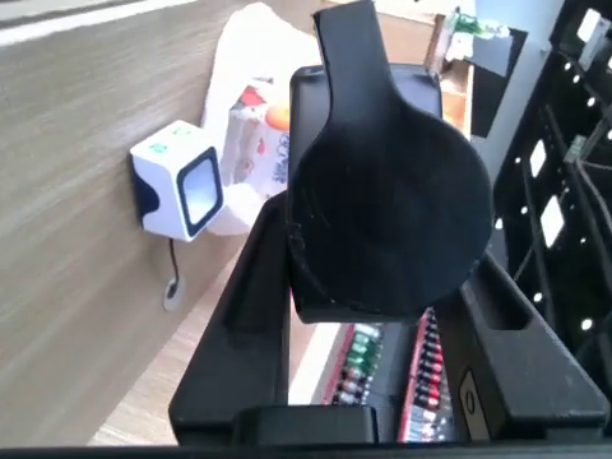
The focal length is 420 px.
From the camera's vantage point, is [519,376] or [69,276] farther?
[69,276]

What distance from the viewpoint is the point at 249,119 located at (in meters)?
0.578

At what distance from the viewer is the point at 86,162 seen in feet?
1.189

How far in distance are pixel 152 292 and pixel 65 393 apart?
0.152 meters

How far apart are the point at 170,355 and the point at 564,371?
0.617 meters

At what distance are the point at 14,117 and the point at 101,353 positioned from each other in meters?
0.292

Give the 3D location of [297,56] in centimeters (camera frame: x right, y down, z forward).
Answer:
(-1.0, -23.9, 57.6)

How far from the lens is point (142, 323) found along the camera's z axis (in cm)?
55.1

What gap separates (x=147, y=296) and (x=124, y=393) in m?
0.137

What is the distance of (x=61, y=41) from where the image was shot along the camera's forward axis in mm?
299

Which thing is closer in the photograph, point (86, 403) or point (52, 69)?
point (52, 69)

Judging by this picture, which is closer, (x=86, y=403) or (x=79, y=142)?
(x=79, y=142)

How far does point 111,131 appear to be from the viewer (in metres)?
0.381

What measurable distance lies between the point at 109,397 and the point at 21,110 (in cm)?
37.6

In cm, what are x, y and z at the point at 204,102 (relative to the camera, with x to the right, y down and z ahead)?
(-12.5, -15.8, 52.2)

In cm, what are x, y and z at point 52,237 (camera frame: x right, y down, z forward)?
(-21.0, 0.7, 35.3)

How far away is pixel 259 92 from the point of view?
56.8 cm

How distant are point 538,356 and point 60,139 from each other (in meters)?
0.356

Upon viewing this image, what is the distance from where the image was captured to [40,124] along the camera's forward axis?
0.305 meters

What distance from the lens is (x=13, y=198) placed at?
0.996ft

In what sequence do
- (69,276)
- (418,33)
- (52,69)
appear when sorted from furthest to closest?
(418,33) → (69,276) → (52,69)

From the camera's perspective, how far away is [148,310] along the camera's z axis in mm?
555

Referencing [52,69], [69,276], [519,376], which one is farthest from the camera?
[69,276]
